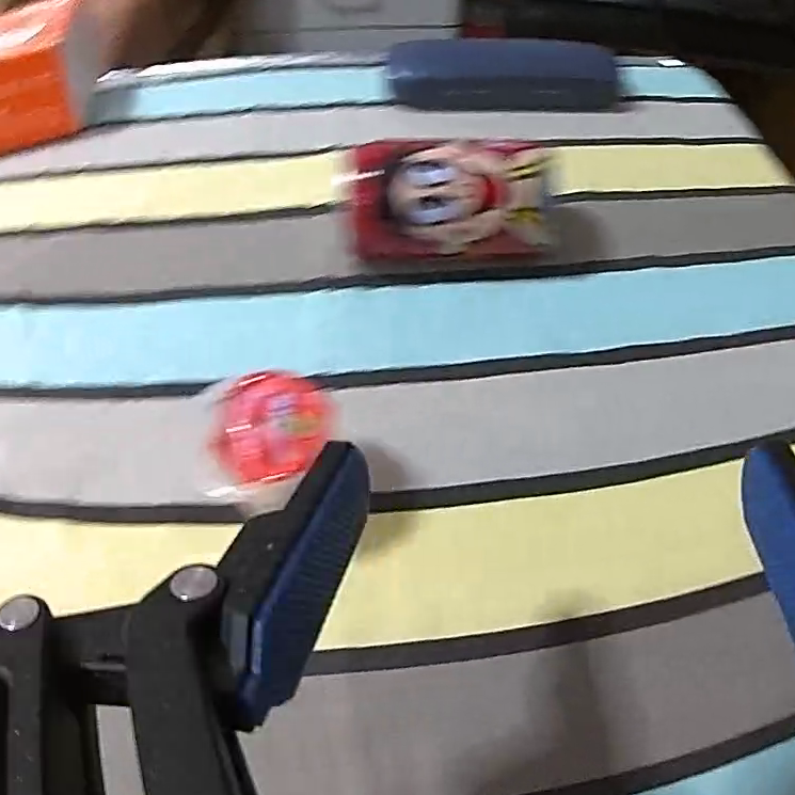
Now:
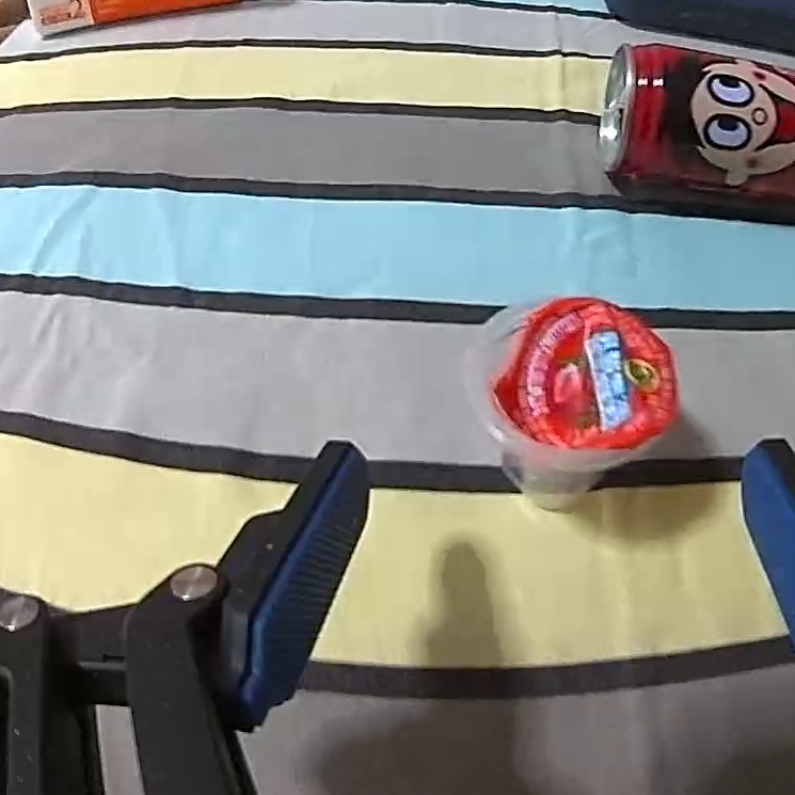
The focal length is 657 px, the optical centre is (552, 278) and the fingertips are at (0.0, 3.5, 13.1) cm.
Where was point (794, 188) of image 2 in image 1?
[510, 247]
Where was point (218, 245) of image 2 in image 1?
[60, 348]
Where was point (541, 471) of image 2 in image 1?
[263, 506]
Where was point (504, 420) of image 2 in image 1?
[218, 470]
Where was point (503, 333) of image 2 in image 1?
[211, 402]
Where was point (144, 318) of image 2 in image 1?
[7, 411]
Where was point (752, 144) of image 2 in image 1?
[463, 216]
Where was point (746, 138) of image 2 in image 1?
[455, 211]
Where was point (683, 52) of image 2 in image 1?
[401, 144]
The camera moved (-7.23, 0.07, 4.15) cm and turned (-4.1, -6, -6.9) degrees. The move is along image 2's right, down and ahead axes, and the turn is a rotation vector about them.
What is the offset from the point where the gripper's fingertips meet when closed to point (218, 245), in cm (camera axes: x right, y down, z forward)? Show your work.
Match in image 1: (60, 348)
Lens distortion: too large to triangulate
Estimated depth ≈ 18.9 cm
Right of the camera ≈ -10.6 cm
Down from the camera ≈ -1.0 cm
Offset = (right, down, depth) - fingertips = (-10.6, -1.0, 18.9) - (0.0, 3.5, 13.1) = (-10.6, -4.5, 5.8) cm
Between the fingers? no
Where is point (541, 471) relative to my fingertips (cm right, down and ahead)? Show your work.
Match in image 1: (263, 506)
Lens distortion: too large to triangulate
Estimated depth ≈ 13.4 cm
Right of the camera ≈ -0.2 cm
Down from the camera ≈ 4.1 cm
Offset = (right, down, depth) - fingertips = (-0.2, 4.1, 13.4) - (0.0, 3.5, 13.1) = (-0.2, 0.6, 0.3) cm
Between the fingers? yes
